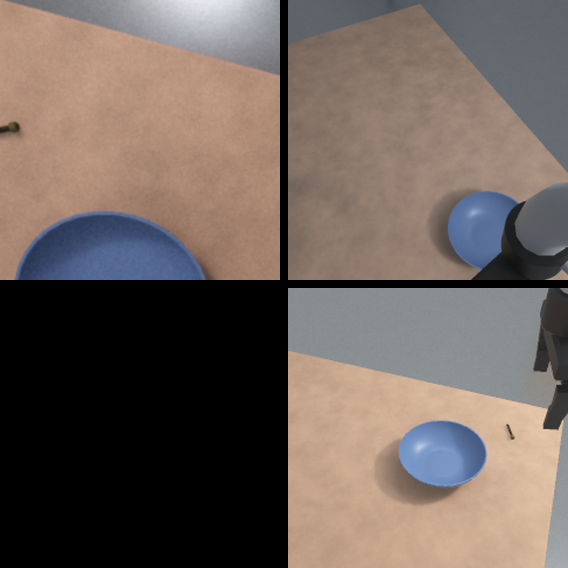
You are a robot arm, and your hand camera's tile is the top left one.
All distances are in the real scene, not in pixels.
distance from the spot at <107, 69> to the spot at <227, 134>?
117 millimeters
Give the depth of the spot at <227, 134> relative to the camera.
383 millimeters
distance from camera to the spot at <149, 253>?
415 millimeters
What's the camera depth reading for the spot at <272, 1>?
1113 millimeters
does the spot at <4, 80> exceed 200 millimeters in distance from the camera
Write 1 for yes and 0 for no.
1
quick q: the spot at <107, 69> under 800 millimeters from the cam? Write 1 for yes and 0 for no.
1
Checking: how far is the spot at <4, 80> from the spot at <149, 253>?
200 millimeters
